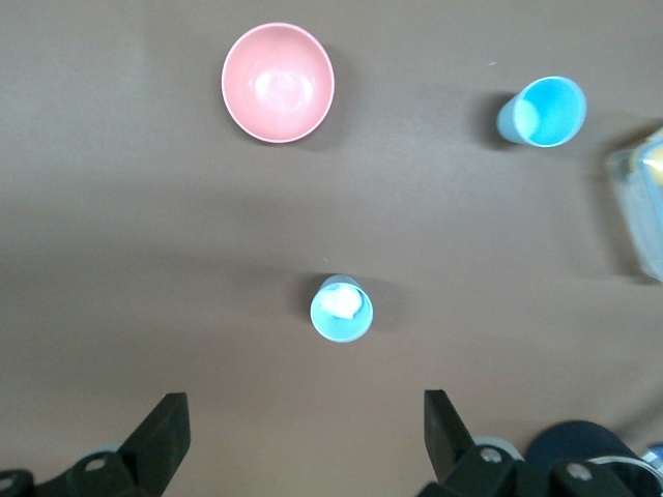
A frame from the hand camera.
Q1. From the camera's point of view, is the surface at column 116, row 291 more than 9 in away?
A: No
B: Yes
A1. B

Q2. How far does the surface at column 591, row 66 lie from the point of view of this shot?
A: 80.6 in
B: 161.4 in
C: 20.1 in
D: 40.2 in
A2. C

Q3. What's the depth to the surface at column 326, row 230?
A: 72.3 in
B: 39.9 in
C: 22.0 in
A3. C

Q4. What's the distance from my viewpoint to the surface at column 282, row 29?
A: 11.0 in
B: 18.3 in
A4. B

